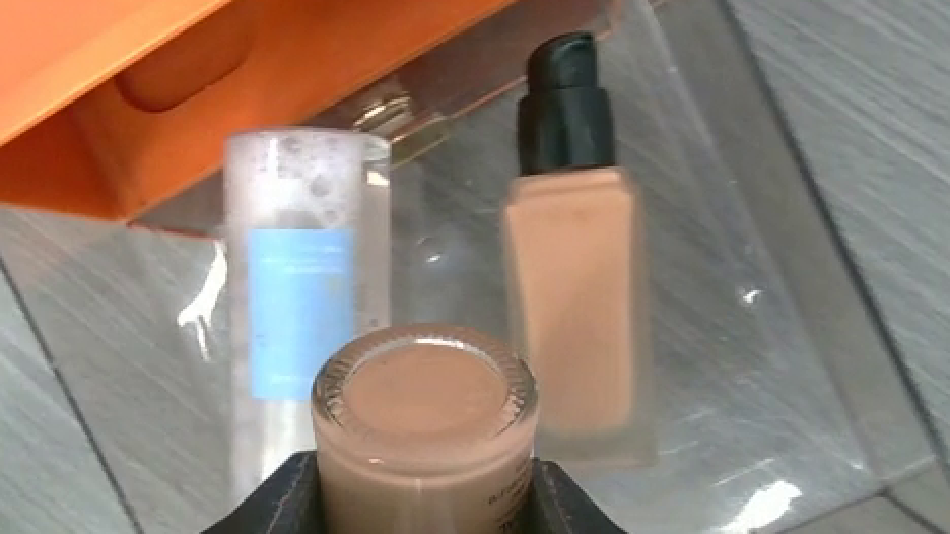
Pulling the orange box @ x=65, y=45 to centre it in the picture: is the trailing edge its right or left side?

left

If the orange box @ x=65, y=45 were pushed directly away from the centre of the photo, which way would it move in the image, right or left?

left

